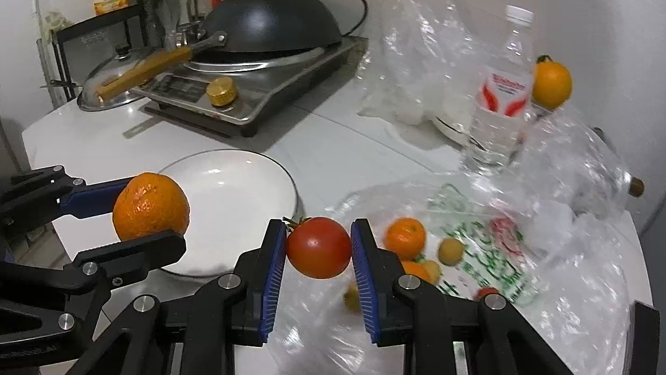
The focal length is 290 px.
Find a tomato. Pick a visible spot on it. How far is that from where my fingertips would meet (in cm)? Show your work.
Where the fingertips would meet: pixel (320, 230), depth ~ 12.9 cm
Tomato: pixel (318, 246), depth ~ 11.0 cm
Ahead = object depth - fingertip depth = 11.0 - 12.9 = -1.9 cm
Right of the fingertips ~ -0.1 cm
Down from the fingertips ~ 0.1 cm
Distance = sqrt(ahead**2 + right**2 + down**2) = sqrt((-1.9)**2 + (-0.1)**2 + 0.1**2) = 1.9 cm
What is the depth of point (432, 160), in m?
0.38
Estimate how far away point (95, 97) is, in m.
0.55
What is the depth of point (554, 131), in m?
0.22
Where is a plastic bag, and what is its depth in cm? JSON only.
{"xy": [533, 290], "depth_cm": 19.0}
